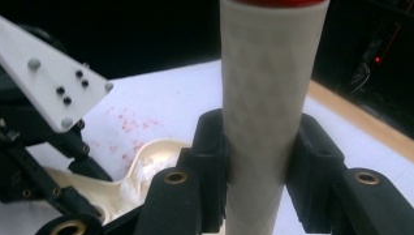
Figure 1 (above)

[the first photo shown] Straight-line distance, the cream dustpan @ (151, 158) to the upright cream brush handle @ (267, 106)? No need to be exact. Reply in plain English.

The segment joining the cream dustpan @ (151, 158) and the upright cream brush handle @ (267, 106) has a length of 251 millimeters.

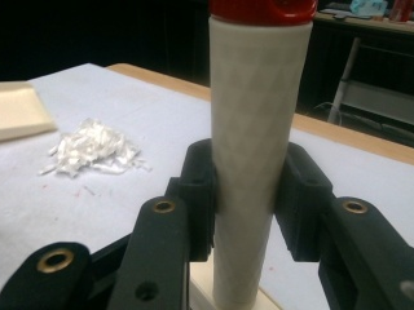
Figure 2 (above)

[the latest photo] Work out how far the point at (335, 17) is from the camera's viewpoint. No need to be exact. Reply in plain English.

The depth at the point at (335, 17) is 1041 millimeters.

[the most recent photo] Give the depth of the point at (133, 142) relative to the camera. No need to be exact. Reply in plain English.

Measured from the camera, the point at (133, 142) is 412 millimeters away.

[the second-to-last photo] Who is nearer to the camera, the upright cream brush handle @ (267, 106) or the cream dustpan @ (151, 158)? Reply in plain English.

Looking at the upright cream brush handle @ (267, 106) and the cream dustpan @ (151, 158), the camera sits closer to the upright cream brush handle.

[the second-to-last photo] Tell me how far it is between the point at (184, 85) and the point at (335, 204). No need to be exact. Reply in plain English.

The straight-line distance between the point at (184, 85) and the point at (335, 204) is 408 millimeters.

